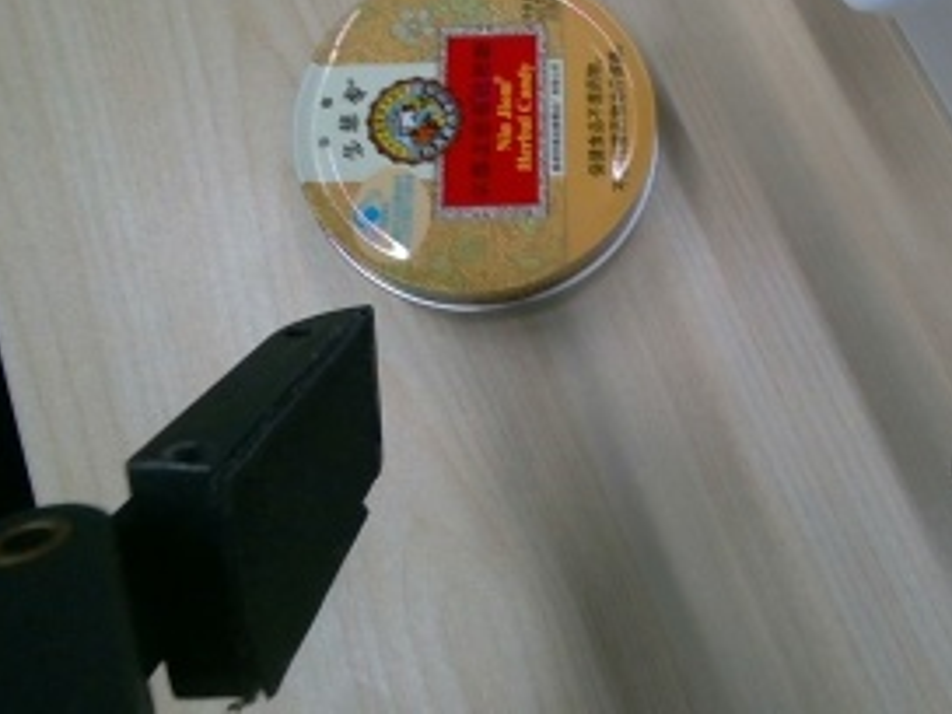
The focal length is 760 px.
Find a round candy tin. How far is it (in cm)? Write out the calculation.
Position in the image: (477, 134)
Edges: (295, 136), (652, 136)
Apparent span = 652 - 295 = 357 px
Real span ≈ 6.8 cm
Depth = focal length * real span / apparent span = 760 * 6.8 / 357 = 14.5 cm
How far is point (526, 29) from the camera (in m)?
0.152
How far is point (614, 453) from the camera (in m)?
0.154
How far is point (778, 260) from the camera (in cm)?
16.3
